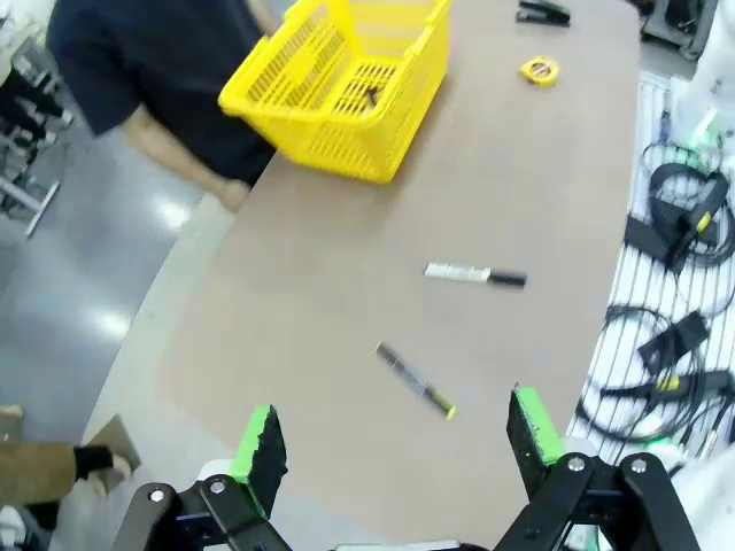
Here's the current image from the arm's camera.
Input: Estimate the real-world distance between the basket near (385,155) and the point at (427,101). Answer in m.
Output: 0.170 metres
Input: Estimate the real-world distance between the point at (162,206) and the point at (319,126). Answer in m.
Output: 1.909 metres
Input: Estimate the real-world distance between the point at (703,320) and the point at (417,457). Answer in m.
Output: 0.547 metres
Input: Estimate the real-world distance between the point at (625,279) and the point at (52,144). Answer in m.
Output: 4.103 metres
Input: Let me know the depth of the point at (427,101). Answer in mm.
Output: 645 millimetres
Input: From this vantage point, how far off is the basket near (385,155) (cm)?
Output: 55.8 centimetres
